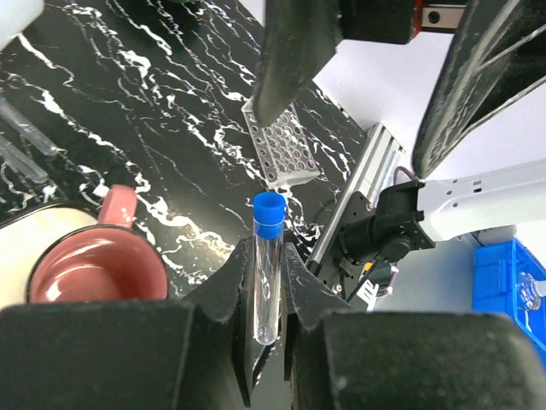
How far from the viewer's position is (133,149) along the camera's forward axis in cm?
38.7

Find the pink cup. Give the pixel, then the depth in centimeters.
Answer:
(95, 276), 25.2 centimeters

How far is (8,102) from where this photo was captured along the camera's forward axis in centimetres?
33.0

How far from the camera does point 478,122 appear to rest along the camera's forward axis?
123 mm

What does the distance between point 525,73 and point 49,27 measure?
461 millimetres

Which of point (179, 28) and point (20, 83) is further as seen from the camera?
point (179, 28)

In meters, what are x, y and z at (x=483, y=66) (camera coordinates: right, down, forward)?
(0.068, -0.046, 0.108)

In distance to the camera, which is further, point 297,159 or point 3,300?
point 297,159

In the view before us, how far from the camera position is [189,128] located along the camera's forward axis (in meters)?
0.439

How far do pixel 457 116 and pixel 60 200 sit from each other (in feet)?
1.149

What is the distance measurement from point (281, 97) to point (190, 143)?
0.299 meters

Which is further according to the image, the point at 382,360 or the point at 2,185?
the point at 2,185

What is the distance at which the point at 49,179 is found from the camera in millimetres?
328

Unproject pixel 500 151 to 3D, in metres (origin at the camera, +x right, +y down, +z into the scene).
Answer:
(0.456, -0.114, 0.663)

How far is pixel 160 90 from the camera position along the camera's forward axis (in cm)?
43.3

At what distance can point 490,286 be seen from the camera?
0.669 m

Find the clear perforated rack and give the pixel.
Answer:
(278, 147)

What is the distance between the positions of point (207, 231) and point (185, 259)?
4.4 centimetres

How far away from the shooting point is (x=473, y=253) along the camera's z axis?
75.3 centimetres

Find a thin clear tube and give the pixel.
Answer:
(266, 307)
